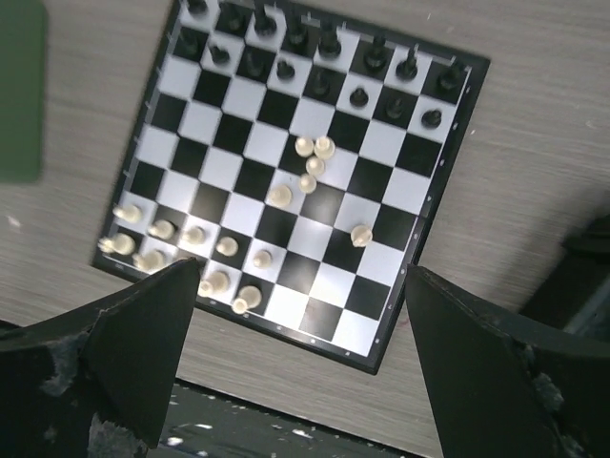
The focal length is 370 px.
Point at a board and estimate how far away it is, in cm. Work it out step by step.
Pixel: (219, 126)
Opposite edges: (139, 112), (433, 217)
Size in the image = sqrt((433 - 139)^2 + (217 - 112)^2) = 312 px
Actual size ≈ 27.5 cm
Distance from the camera = focal length * actual size / size in the image = 370 * 27.5 / 312 = 32.6 cm
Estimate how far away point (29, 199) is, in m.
0.367
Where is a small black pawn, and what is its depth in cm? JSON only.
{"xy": [433, 116], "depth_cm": 29.7}
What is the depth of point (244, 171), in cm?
32.5
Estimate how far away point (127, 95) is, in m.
0.353
